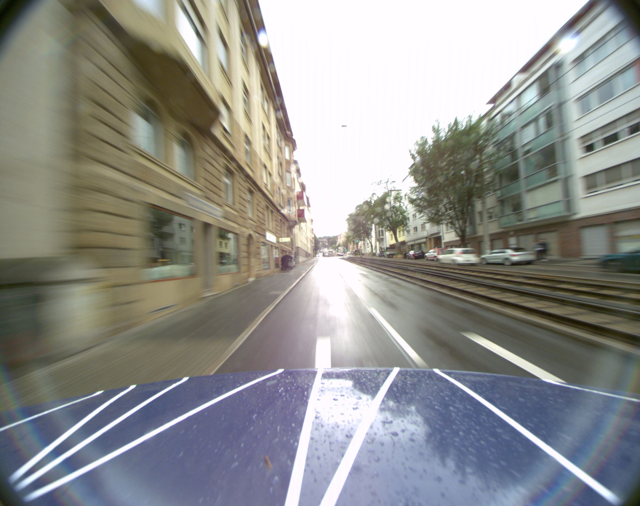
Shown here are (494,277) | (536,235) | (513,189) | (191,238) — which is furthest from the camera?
(513,189)

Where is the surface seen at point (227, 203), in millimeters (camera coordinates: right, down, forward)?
(-4746, -2633, 11385)

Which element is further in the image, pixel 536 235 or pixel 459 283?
pixel 536 235

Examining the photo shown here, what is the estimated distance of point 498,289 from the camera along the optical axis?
9.05 meters

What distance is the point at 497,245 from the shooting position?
2461cm

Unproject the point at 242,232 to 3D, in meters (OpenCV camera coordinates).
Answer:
(-4.14, -1.18, 11.76)

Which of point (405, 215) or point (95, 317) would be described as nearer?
point (95, 317)

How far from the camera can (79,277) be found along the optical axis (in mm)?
3987

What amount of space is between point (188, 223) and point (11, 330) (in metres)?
4.41

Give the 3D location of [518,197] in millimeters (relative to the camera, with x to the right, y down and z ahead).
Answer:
(19232, -5652, 21906)

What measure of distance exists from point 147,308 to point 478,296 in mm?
10599

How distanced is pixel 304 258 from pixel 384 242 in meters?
36.7

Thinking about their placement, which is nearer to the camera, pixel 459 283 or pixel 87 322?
pixel 87 322

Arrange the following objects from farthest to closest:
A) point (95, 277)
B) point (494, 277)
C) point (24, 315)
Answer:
point (494, 277) → point (95, 277) → point (24, 315)

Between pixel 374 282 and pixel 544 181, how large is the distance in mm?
17923

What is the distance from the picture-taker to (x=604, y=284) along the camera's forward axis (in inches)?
321

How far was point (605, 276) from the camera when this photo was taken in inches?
429

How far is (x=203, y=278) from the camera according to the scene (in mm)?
8508

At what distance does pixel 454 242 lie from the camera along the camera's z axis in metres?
32.5

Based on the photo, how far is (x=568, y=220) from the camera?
56.5 feet

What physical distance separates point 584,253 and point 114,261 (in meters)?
26.2

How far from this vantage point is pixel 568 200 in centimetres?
1687

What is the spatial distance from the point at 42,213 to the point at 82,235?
0.91 metres
